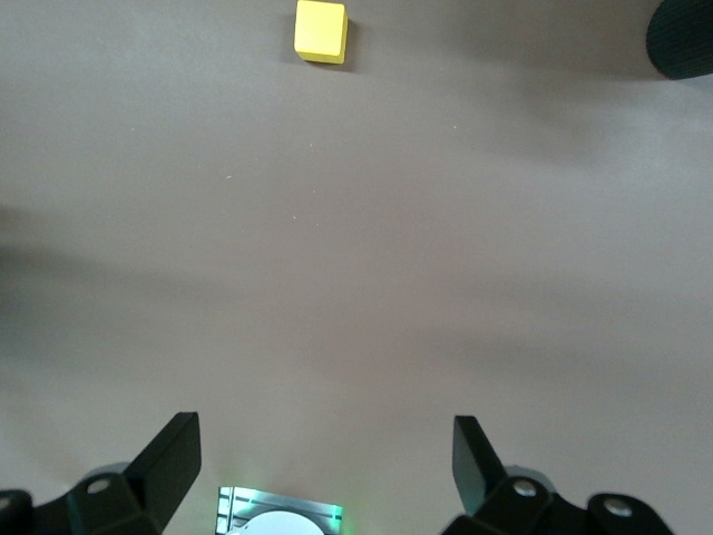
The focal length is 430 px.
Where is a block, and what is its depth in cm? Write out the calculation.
Pixel: (320, 22)
Edges: (295, 29), (345, 34)
Size in pixels = √((345 - 295)² + (34 - 29)²) = 50 px
Physical size ≈ 5.3 cm
Depth = focal length · physical size / size in pixels = 430 · 5.3 / 50 = 45.6 cm
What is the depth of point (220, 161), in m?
0.541
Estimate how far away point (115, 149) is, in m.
0.544
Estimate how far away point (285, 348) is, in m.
0.605
